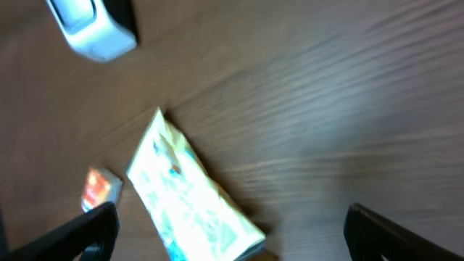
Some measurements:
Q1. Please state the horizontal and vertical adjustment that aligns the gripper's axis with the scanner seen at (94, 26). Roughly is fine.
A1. left 19 cm, up 7 cm

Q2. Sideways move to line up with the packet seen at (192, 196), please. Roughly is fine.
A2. left 5 cm

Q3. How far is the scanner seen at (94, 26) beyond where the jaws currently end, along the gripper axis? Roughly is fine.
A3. 28 cm

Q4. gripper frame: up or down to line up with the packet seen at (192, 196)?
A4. down

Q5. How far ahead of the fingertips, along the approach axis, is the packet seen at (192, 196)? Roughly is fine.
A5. 17 cm

